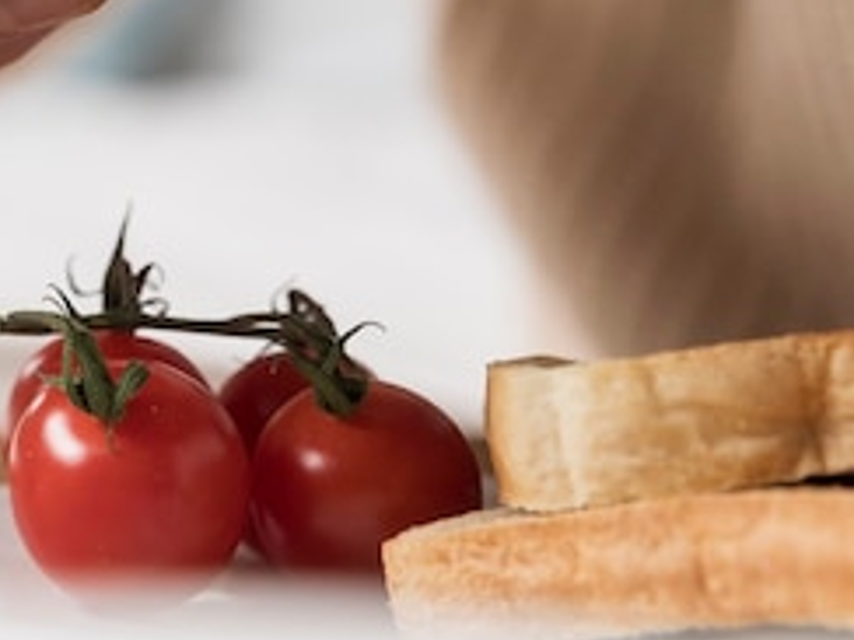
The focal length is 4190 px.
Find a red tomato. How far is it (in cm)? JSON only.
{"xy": [355, 477], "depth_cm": 54.5}
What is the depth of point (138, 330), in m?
0.59
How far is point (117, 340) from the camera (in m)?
0.57
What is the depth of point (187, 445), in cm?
54.5
